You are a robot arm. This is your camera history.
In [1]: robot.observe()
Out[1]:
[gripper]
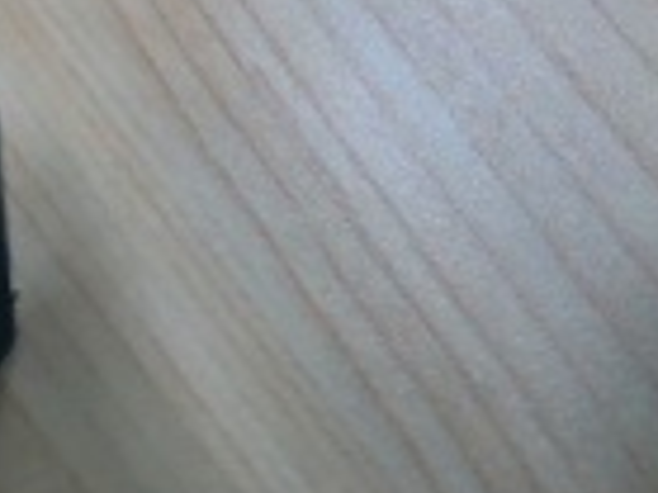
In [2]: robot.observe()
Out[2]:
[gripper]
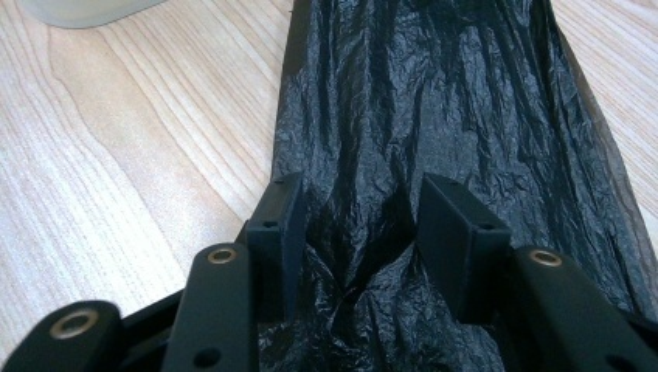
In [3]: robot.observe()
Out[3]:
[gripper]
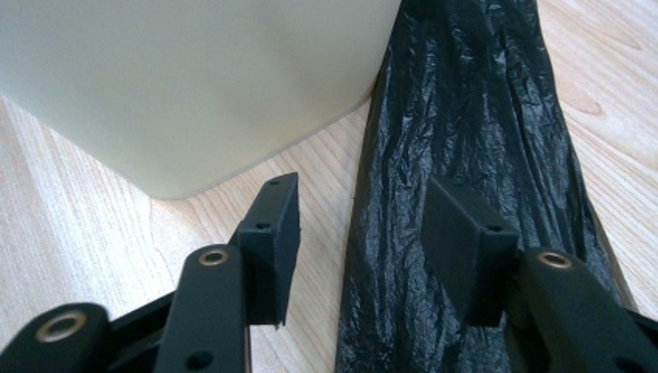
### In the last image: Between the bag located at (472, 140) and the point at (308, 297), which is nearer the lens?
the point at (308, 297)

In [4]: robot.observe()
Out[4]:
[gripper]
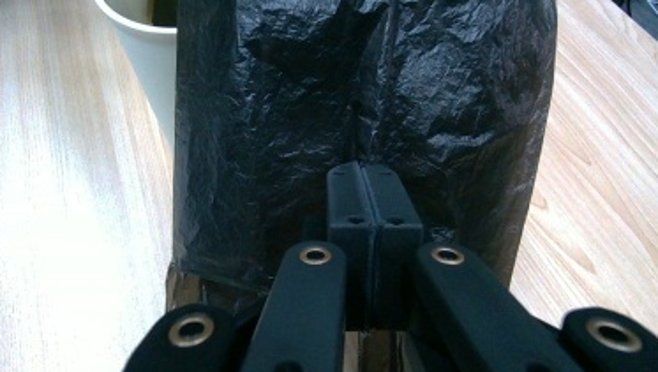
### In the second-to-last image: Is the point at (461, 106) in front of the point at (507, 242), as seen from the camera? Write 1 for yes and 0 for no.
0

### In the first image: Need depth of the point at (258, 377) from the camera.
4.0 inches

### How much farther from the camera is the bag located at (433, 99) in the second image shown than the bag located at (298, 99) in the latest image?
0.9 inches

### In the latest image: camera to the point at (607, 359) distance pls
2.0 inches

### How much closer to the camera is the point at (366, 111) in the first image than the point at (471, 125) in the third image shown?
2.3 inches

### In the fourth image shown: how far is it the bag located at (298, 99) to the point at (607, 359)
3.3 inches

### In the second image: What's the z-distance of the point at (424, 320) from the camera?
4.0 inches

